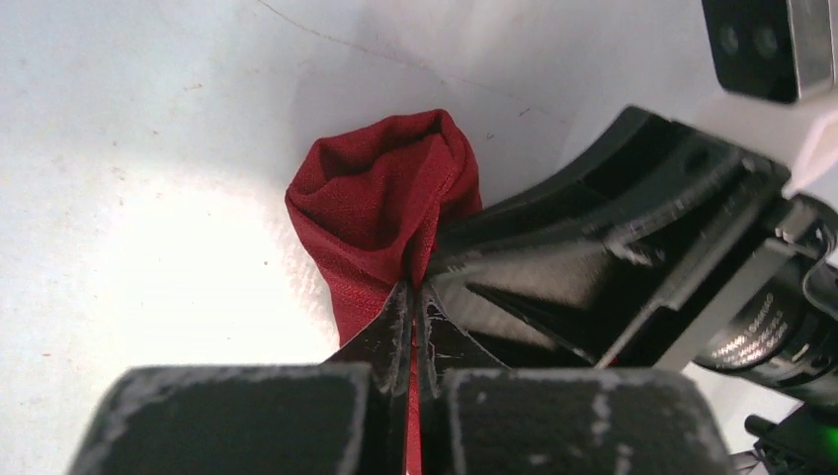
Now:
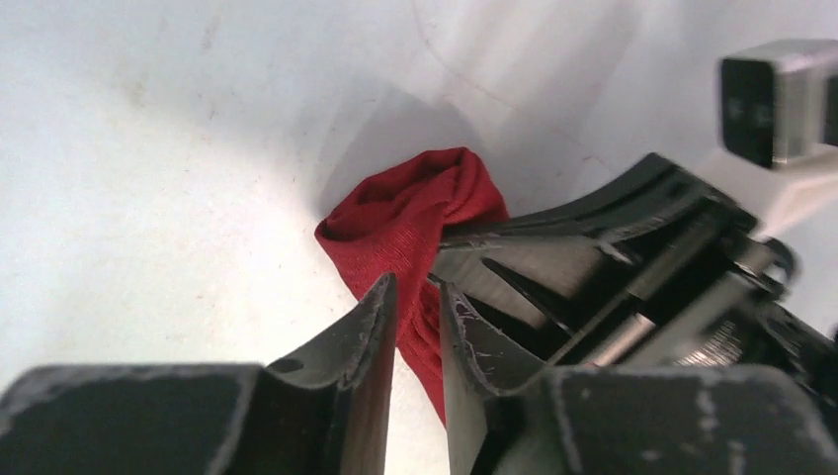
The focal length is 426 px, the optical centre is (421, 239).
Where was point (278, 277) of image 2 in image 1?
[148, 317]
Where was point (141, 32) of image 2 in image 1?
out of view
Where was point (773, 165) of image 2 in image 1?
moved
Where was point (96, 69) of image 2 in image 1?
out of view
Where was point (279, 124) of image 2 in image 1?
[75, 138]
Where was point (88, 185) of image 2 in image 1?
out of view
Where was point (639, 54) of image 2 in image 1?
out of view
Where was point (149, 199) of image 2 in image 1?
out of view
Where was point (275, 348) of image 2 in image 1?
hidden
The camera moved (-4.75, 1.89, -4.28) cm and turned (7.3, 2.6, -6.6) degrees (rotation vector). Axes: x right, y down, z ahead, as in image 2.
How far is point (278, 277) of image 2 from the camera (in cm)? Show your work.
Same point in image 1: (148, 317)
Lens distortion: small
Without the rotation = (148, 317) rotated by (-7.3, -2.6, 6.6) degrees = (101, 343)
Shift in x = 101 − 278 = -177 px
Pixels from centre = 101 − 421 = -320 px
Depth = (focal length × move right − pixels from centre × move ahead) / shift = (426 × (-4.75) − (-320) × (-4.28)) / (-177) = (-2023.5 − 1369.6) / (-177) = -3393.1 / (-177) = 19.2 cm
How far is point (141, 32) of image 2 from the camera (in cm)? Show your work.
Same point in image 1: out of view, so can't triangulate
Depth by eye ≈ 13.5 cm
